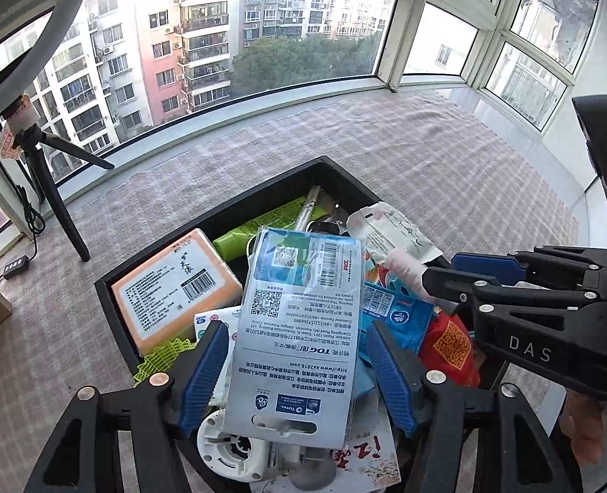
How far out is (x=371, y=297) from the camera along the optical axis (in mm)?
213

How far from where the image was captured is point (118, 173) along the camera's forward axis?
347 millimetres

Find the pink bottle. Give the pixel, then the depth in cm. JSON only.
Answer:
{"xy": [407, 270], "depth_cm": 20.9}

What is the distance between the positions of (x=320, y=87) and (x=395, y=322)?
53.8 cm

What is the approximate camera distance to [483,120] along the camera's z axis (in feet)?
2.250

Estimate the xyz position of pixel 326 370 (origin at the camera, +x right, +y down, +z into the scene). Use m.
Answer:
(0.009, 0.049, 0.098)

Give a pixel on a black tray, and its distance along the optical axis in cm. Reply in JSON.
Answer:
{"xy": [223, 215], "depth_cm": 27.7}

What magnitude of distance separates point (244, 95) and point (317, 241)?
45.3cm

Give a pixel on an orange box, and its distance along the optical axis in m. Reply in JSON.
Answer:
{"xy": [175, 289], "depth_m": 0.216}

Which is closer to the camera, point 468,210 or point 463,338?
point 463,338

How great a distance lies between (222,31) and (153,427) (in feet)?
1.620

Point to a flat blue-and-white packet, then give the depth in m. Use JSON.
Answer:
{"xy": [297, 329], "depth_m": 0.104}

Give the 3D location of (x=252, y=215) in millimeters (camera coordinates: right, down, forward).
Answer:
(-58, -35, 306)

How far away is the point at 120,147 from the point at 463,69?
1.342 metres

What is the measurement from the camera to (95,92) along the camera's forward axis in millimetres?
260

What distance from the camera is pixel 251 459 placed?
0.400 ft

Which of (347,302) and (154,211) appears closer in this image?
(347,302)

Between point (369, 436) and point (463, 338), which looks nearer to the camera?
point (369, 436)

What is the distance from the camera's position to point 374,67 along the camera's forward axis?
0.598m

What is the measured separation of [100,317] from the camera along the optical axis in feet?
0.760

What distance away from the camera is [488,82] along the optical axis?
2.958 feet
